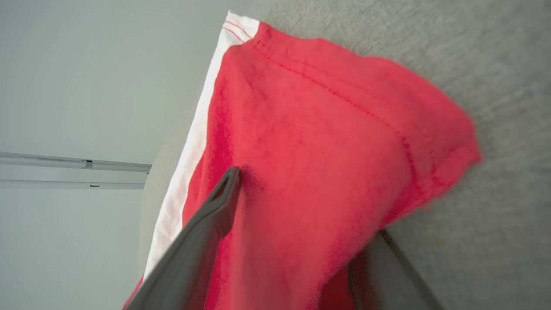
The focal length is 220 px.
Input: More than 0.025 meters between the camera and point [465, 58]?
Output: yes
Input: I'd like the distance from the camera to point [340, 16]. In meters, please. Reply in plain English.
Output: 0.098 meters from the camera.
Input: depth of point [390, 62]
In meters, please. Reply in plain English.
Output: Approximately 0.074 meters.
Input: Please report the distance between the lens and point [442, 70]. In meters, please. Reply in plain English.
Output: Roughly 0.063 meters from the viewpoint.
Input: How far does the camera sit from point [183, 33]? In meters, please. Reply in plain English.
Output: It's about 0.518 meters away.
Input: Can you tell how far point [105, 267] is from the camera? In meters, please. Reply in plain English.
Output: I'd say 0.823 meters.
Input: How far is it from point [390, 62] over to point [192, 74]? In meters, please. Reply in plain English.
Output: roughly 0.676 meters
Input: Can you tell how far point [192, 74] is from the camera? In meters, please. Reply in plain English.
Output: It's about 0.646 meters away.
